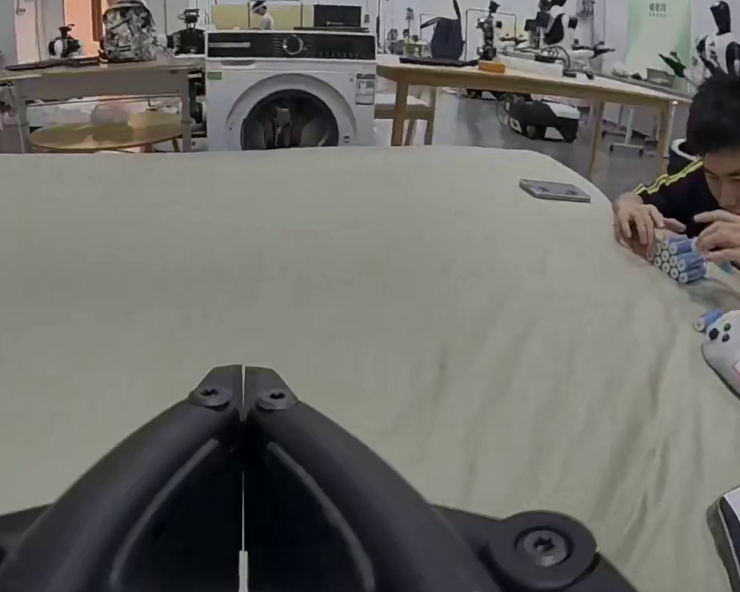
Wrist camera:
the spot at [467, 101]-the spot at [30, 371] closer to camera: The spot at [30, 371].
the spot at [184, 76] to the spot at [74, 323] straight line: 137 centimetres.
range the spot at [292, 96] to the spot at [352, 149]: 54 centimetres.
